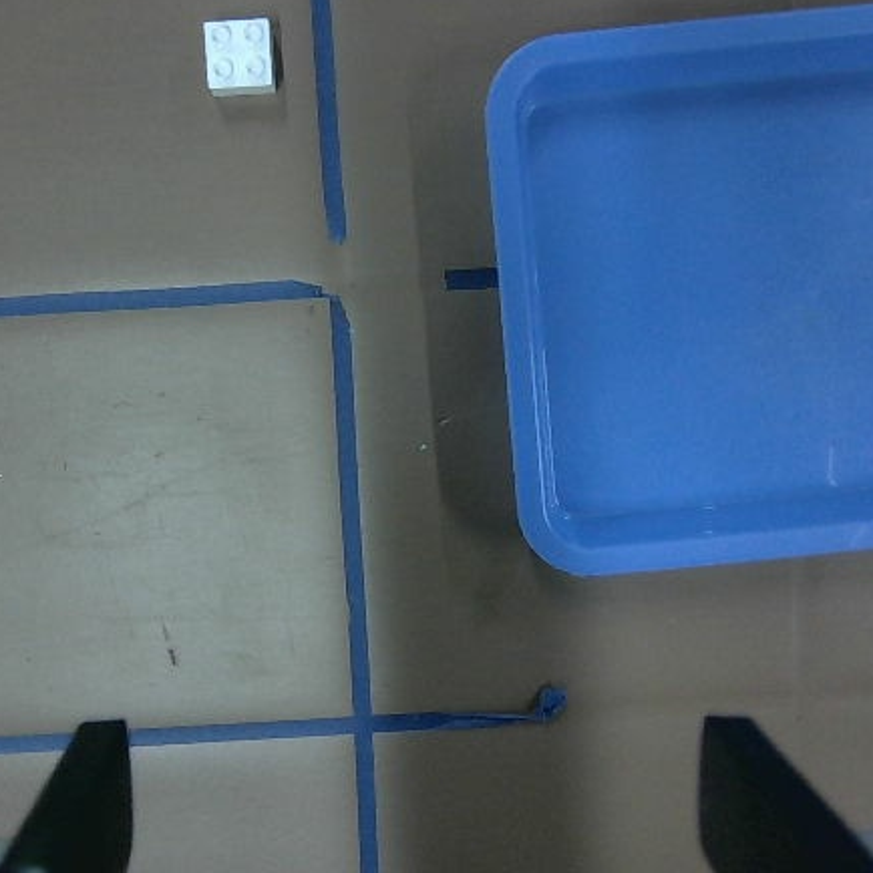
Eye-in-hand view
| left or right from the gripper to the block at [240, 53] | Left |
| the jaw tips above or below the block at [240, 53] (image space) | Below |
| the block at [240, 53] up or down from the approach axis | Up |
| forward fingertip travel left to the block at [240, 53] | 32 centimetres |
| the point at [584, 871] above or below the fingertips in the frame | Below |
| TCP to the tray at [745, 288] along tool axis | 34 centimetres |
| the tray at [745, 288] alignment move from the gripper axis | Right: 19 centimetres, up: 7 centimetres |
